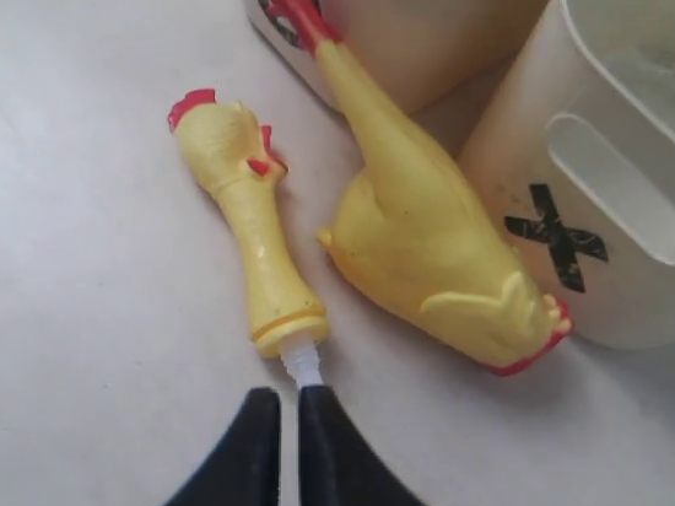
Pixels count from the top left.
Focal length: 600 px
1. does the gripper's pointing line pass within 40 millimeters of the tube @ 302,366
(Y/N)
N.
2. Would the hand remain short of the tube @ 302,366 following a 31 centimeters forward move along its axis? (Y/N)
N.
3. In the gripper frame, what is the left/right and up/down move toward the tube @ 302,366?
6 millimeters right and 70 millimeters down.
